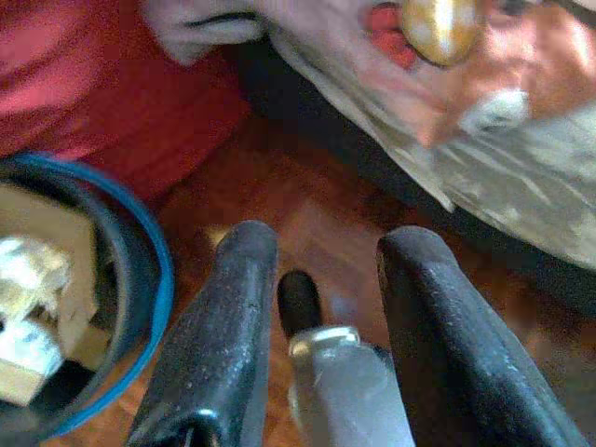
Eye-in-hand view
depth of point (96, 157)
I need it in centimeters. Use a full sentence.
The estimated depth of point (96, 157) from the camera is 44.7 centimeters.

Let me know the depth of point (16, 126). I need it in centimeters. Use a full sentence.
Point (16, 126) has a depth from the camera of 34.6 centimeters.

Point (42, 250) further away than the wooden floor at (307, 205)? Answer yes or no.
no

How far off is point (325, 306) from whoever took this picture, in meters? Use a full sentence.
Point (325, 306) has a depth from the camera of 0.674 meters.

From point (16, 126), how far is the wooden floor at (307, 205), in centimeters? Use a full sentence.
The distance separating point (16, 126) and the wooden floor at (307, 205) is roughly 45.2 centimeters.

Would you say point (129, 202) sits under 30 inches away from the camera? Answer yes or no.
yes

